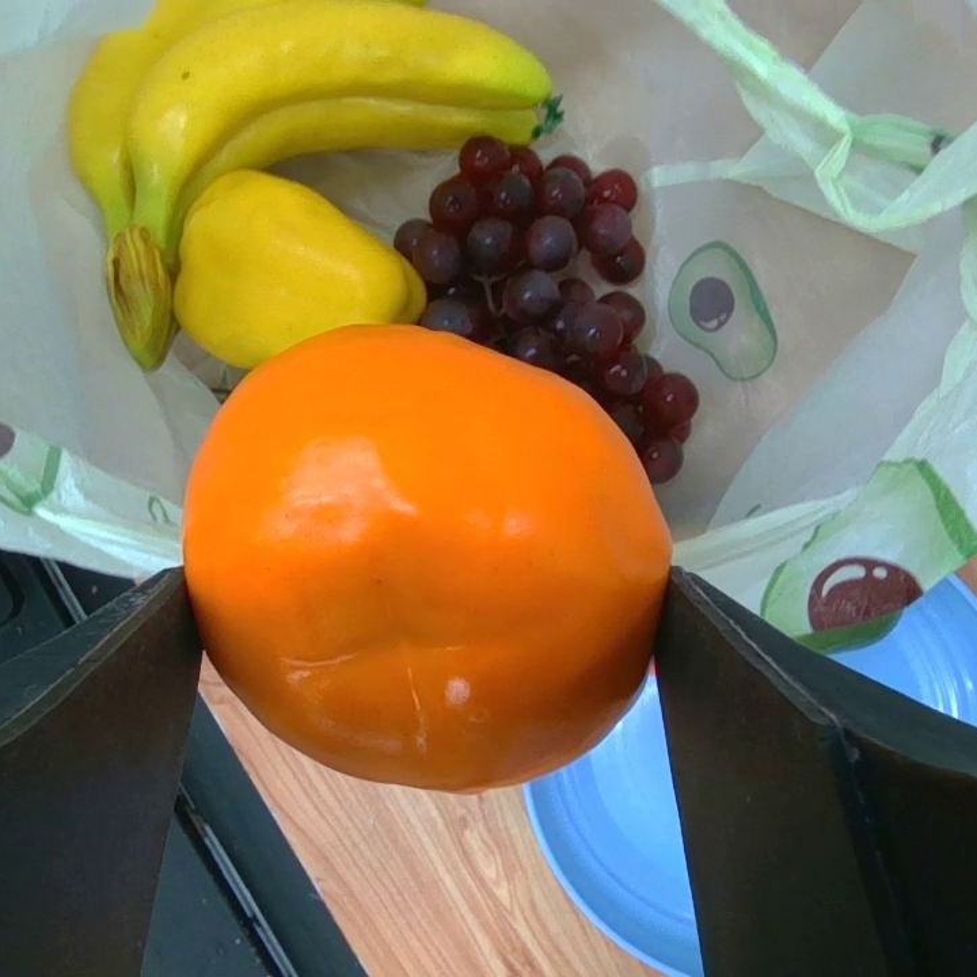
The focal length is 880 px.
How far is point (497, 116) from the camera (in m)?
0.337
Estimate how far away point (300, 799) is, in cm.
39.5
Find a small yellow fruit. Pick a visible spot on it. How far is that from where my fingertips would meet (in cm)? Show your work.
Where the fingertips would meet: pixel (417, 586), depth ≈ 14.9 cm
Small yellow fruit: pixel (280, 274), depth ≈ 31.4 cm
Ahead = object depth - fingertip depth = 31.4 - 14.9 = 16.5 cm
Right of the fingertips ≈ -5.0 cm
Down from the fingertips ≈ -9.3 cm
Straight-line distance = √(ahead² + right² + down²) = √(16.5² + (-5.0)² + (-9.3)²) = 19.6 cm
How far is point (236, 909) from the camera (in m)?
0.401
